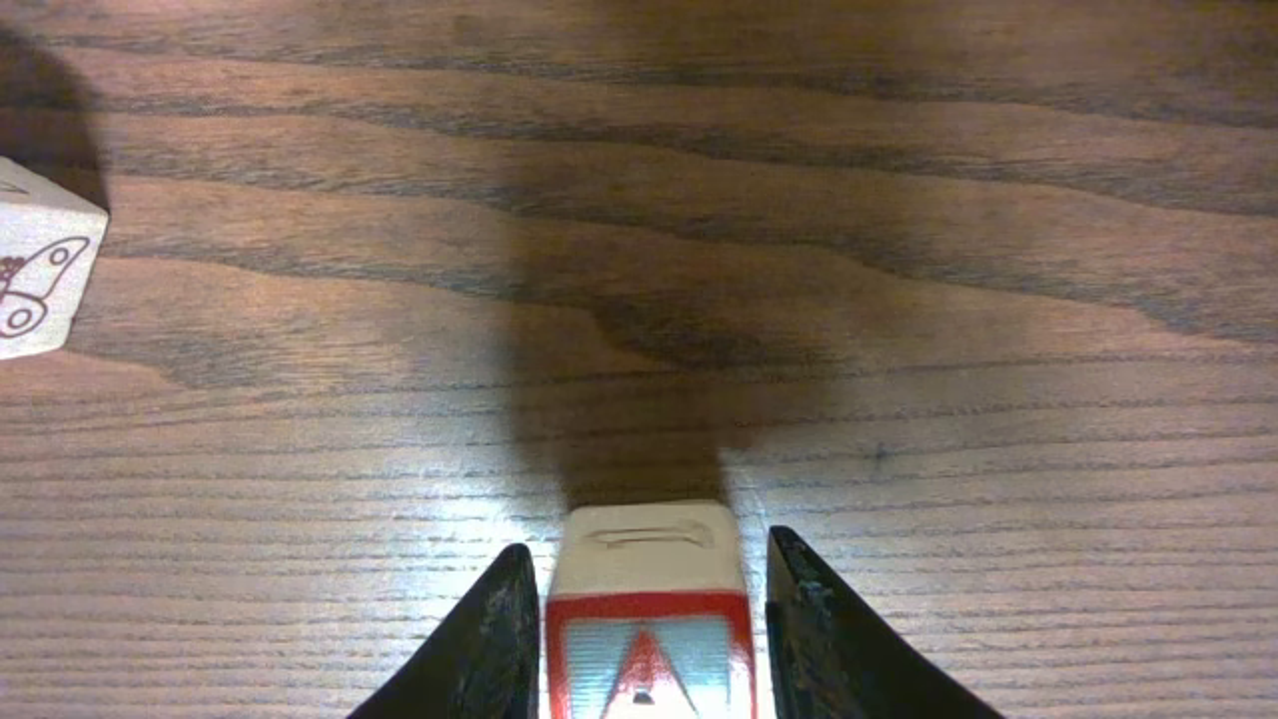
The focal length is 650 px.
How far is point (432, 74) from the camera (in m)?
0.106
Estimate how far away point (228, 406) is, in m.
0.117
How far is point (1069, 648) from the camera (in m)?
0.118
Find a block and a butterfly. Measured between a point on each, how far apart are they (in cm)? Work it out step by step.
Block: pixel (50, 220), depth ~ 10.1 cm
Butterfly: pixel (28, 276), depth ~ 10.3 cm
Gap in the image plane ~ 1.0 cm
Depth gap = 10.3 - 10.1 = 0.2 cm
Straight-line distance = sqrt(gap in the image plane**2 + depth gap**2) = sqrt(1.0**2 + 0.2**2) = 1.0 cm
